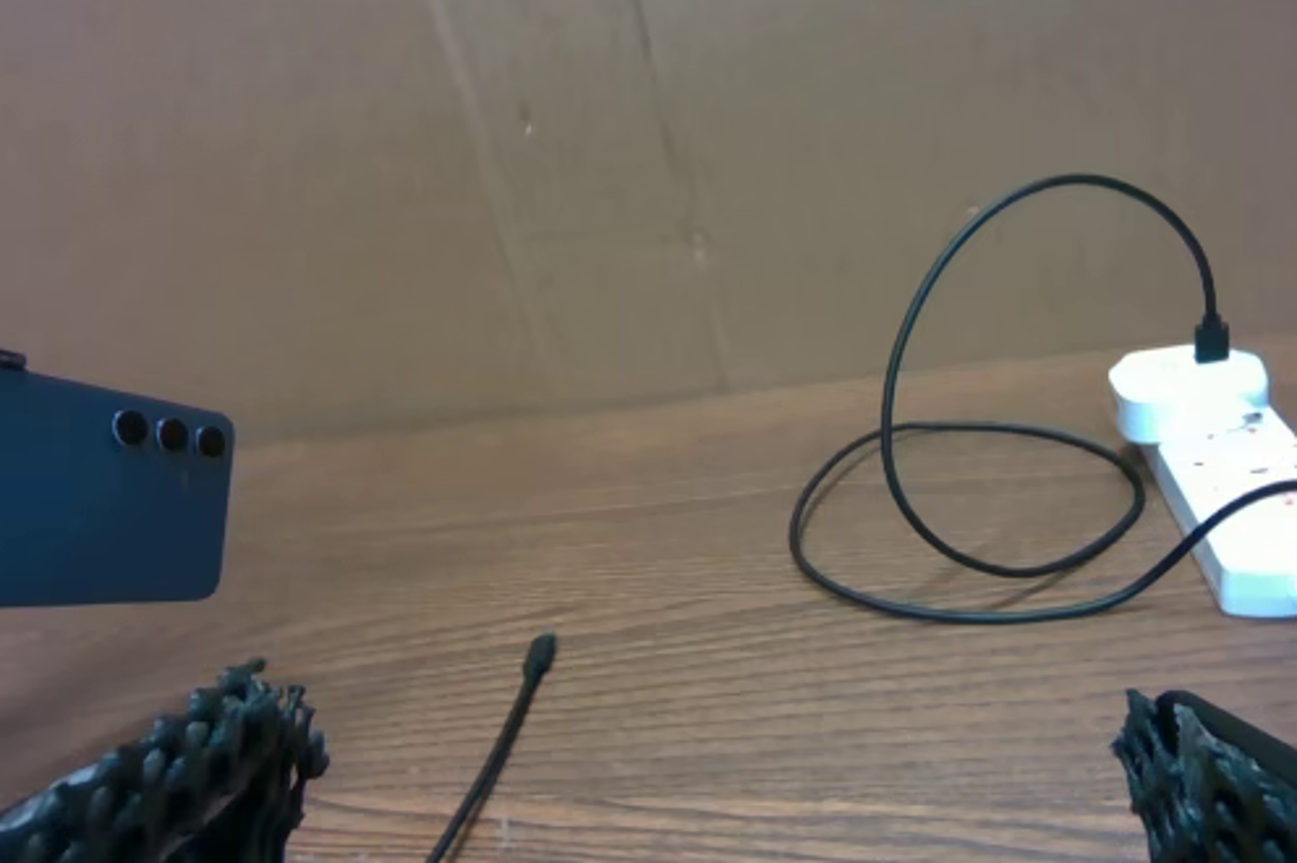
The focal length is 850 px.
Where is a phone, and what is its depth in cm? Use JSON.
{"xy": [64, 472], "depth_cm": 28.1}
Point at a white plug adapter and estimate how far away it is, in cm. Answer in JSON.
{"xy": [1201, 422], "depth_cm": 40.8}
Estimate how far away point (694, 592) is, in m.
0.435
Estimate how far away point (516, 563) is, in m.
0.497
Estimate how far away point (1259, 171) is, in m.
0.520
